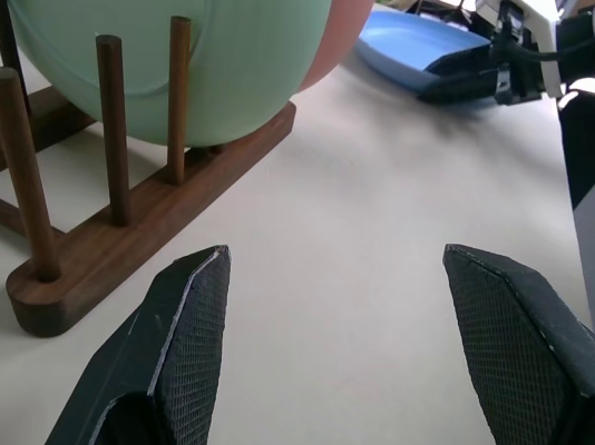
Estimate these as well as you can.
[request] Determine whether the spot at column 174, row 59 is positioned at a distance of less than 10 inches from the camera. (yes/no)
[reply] Yes
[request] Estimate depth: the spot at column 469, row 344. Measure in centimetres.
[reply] About 9.2 centimetres.
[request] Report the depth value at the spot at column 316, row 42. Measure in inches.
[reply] Depth: 7.4 inches.
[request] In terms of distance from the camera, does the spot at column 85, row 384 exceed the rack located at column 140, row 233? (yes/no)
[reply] No
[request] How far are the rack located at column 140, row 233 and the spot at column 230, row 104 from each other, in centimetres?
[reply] Close to 7.0 centimetres.
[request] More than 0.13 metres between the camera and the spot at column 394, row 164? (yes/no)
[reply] Yes
